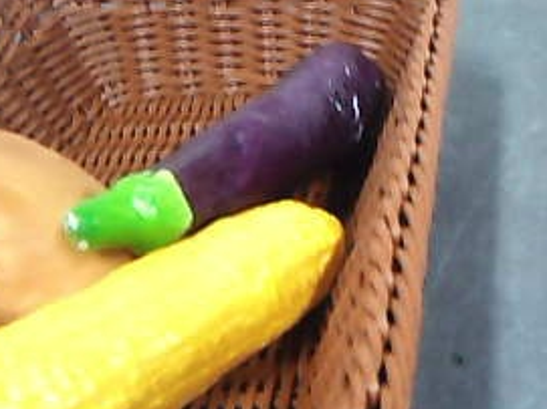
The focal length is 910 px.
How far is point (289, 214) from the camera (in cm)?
27.5
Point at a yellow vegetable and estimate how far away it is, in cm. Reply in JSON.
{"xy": [65, 383], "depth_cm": 21.8}
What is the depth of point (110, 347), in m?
0.227
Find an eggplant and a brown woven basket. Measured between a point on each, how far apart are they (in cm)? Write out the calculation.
Eggplant: pixel (311, 121), depth ≈ 30.4 cm
Brown woven basket: pixel (105, 57), depth ≈ 40.0 cm
Gap in the image plane ≈ 10.7 cm
Depth gap = 40.0 − 30.4 = 9.6 cm
Straight-line distance = √(gap in the image plane² + depth gap²) = √(10.7² + 9.6²) = 14.4 cm
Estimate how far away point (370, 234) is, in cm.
24.8
